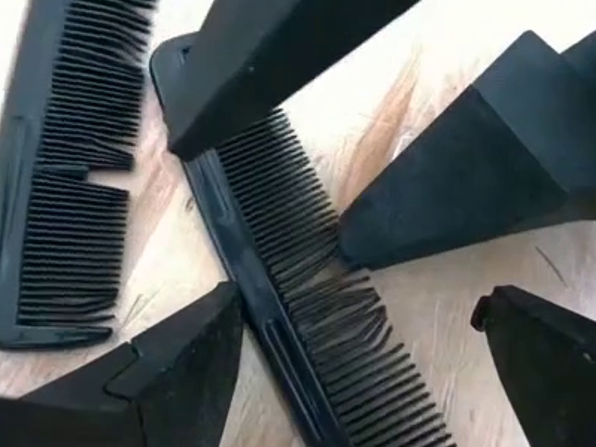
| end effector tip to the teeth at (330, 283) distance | 1.1 centimeters |
